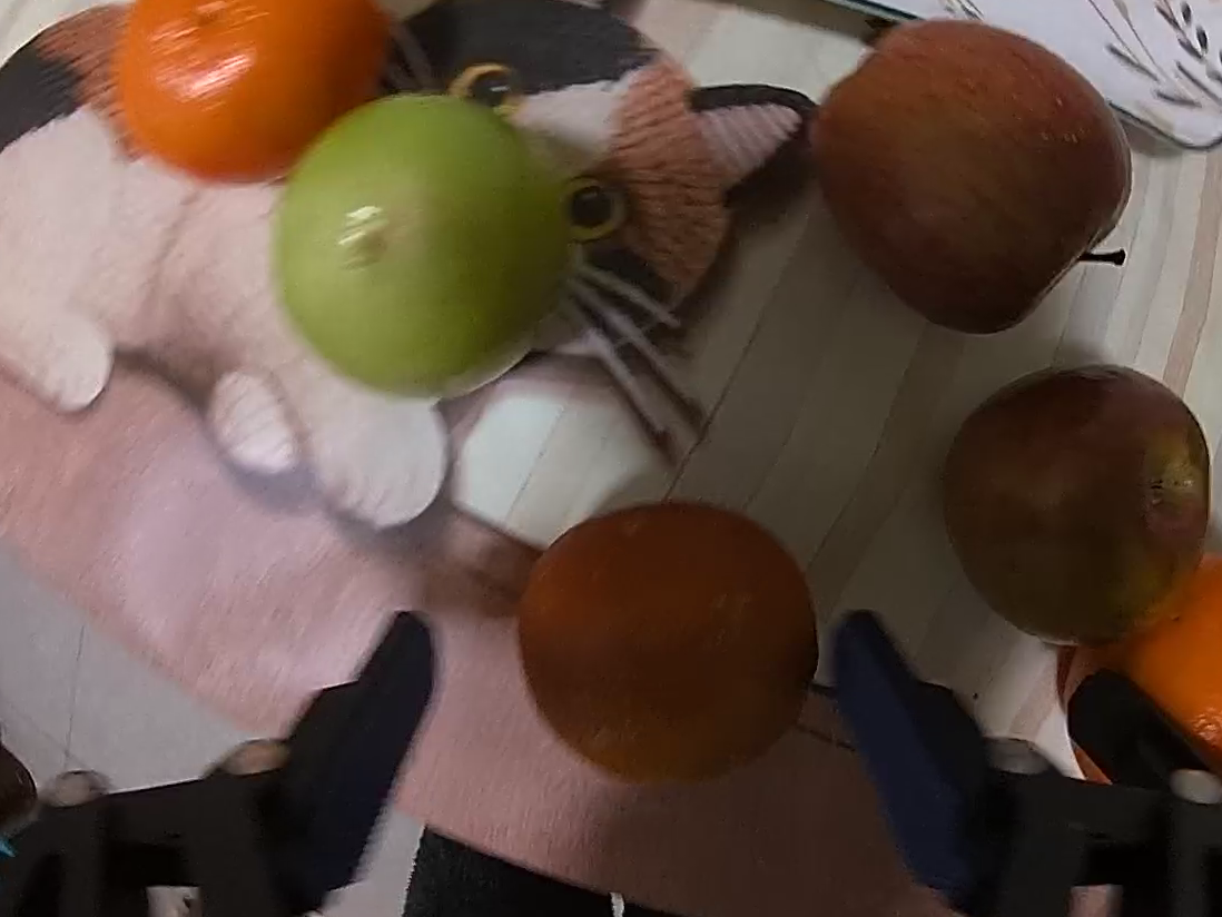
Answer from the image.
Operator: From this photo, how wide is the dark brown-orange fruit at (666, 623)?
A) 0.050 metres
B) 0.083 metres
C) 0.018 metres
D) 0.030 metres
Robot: A)
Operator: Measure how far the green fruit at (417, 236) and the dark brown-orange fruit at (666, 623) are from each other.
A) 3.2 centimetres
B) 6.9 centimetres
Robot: B)
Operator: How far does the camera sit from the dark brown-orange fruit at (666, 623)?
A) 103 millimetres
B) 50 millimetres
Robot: A)
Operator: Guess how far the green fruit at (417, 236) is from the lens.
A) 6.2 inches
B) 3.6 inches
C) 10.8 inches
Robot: B)
